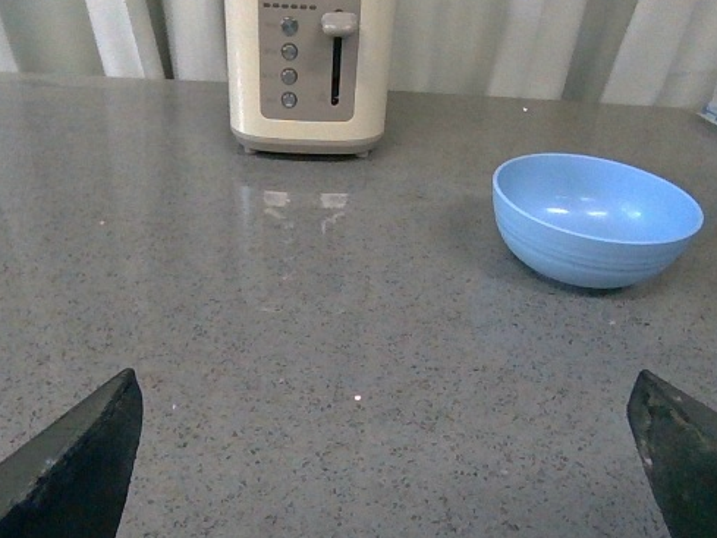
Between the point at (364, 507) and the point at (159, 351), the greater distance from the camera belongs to the point at (159, 351).
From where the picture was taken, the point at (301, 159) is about 57.1 centimetres away.
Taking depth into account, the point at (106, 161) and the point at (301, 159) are 18.5 centimetres apart.
